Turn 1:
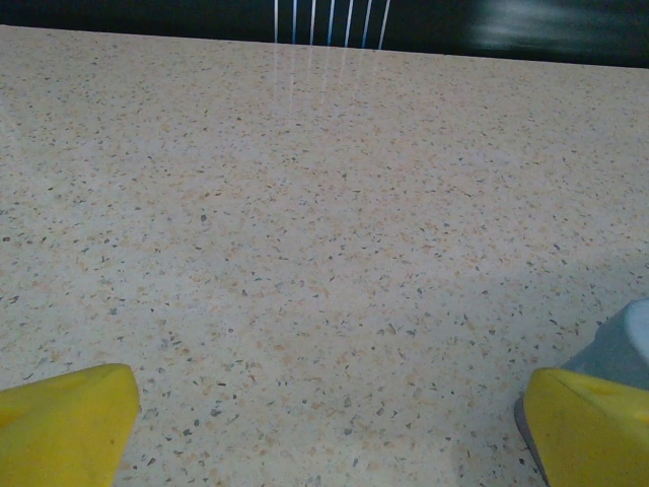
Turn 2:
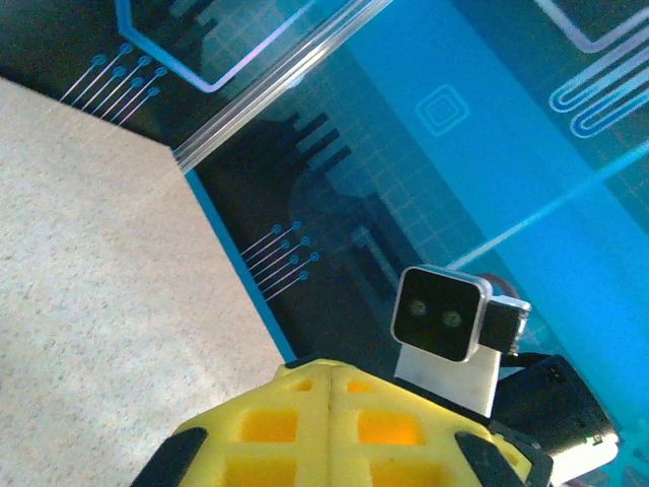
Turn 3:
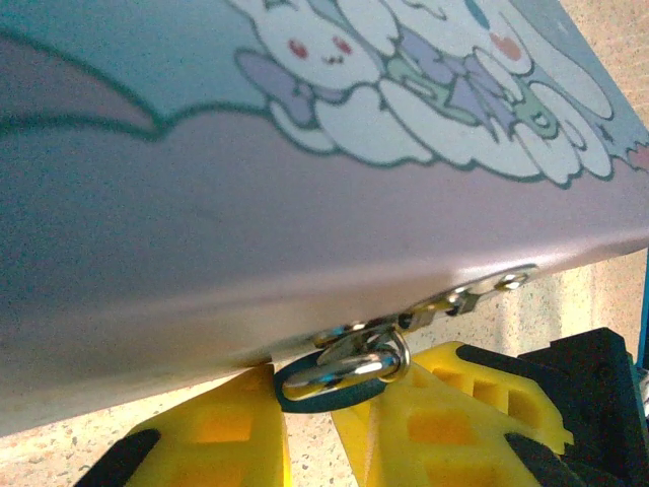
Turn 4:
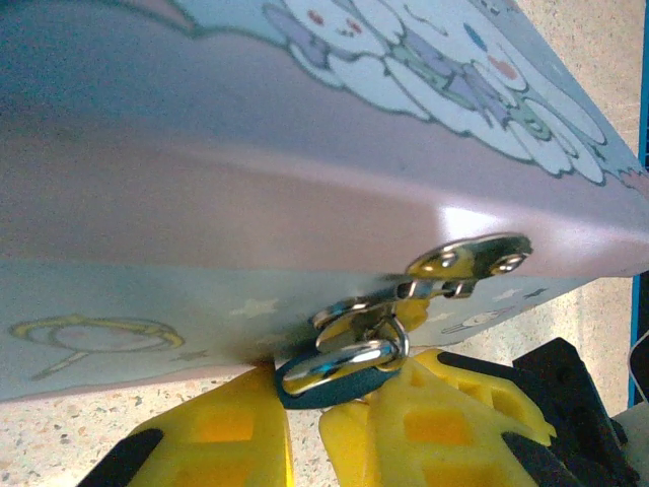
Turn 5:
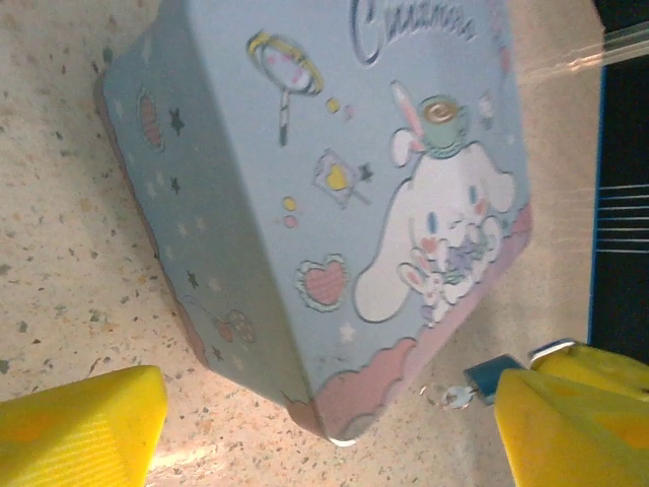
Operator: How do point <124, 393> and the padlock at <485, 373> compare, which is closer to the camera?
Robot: Point <124, 393>
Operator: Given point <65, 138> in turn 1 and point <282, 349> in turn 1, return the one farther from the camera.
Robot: Point <65, 138> in turn 1
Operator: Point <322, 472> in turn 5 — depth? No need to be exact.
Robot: 8 inches
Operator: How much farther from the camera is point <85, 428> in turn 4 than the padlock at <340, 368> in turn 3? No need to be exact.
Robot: 3 inches
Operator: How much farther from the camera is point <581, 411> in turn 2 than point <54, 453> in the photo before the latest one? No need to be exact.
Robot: 4 inches
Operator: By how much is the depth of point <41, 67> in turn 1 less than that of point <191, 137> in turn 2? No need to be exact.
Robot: 21 inches
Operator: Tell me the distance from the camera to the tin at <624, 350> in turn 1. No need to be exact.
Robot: 4 inches
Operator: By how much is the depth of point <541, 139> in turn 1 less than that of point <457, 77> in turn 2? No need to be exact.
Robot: 15 inches
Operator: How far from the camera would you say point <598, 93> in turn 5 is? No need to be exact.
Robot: 26 inches
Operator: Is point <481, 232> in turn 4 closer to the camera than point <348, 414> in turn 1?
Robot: Yes
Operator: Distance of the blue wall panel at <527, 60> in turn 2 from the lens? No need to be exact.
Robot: 26 inches
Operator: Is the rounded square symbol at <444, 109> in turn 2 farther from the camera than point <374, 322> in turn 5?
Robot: Yes
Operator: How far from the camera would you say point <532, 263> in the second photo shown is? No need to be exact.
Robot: 25 inches
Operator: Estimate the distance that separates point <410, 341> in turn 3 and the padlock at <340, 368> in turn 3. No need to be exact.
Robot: 7 inches
